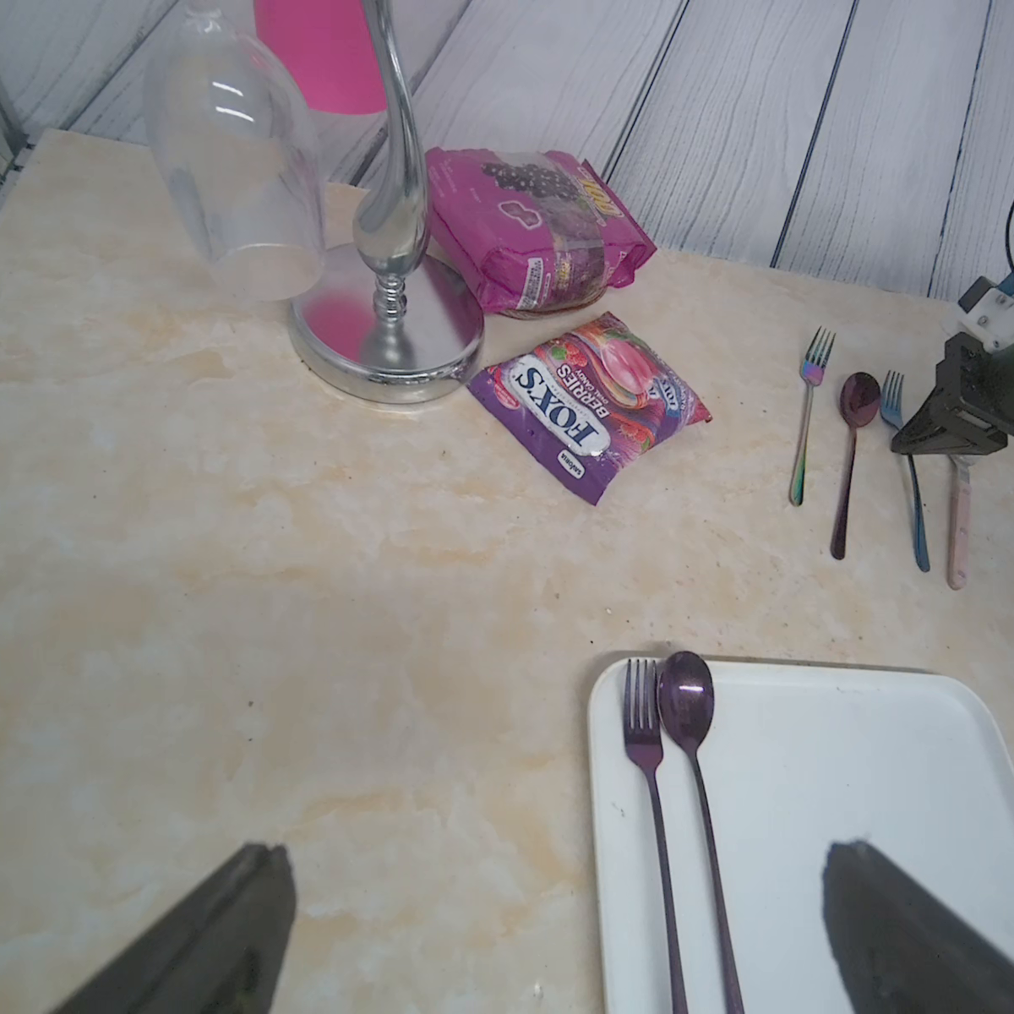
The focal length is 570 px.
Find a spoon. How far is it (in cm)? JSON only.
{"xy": [860, 392], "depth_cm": 51.9}
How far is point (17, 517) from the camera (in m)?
0.308
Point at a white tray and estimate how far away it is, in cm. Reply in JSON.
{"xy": [837, 755], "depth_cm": 36.2}
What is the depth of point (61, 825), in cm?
25.2
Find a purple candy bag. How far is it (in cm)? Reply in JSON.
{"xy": [539, 237], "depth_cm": 41.9}
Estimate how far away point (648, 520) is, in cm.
41.3
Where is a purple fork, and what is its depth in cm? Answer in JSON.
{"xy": [640, 712], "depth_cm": 33.3}
